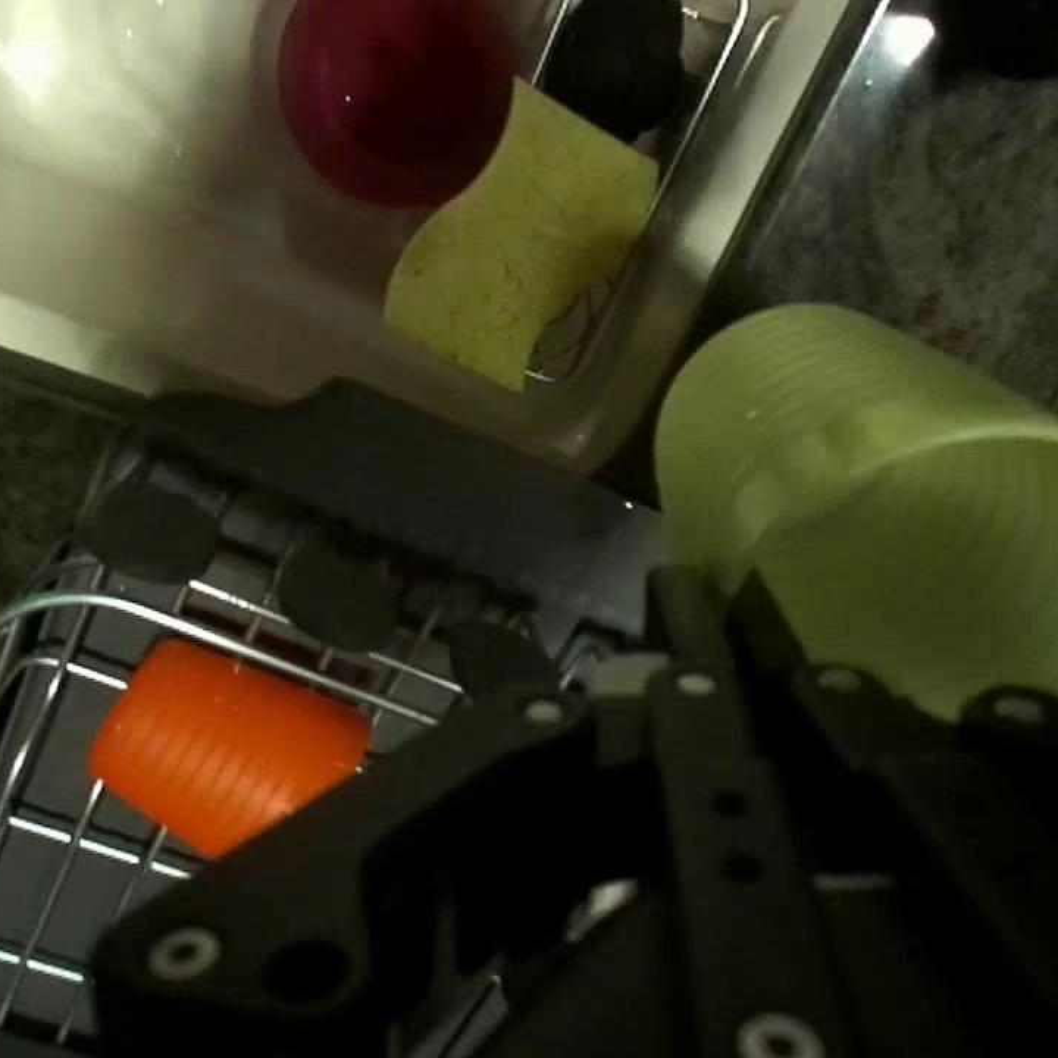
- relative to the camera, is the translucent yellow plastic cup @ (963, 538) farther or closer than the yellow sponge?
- Closer
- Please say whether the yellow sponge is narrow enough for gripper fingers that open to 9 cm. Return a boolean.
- True
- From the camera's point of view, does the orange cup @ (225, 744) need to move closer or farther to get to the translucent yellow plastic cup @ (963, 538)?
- Closer
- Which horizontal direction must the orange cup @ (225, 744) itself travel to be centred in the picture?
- Right
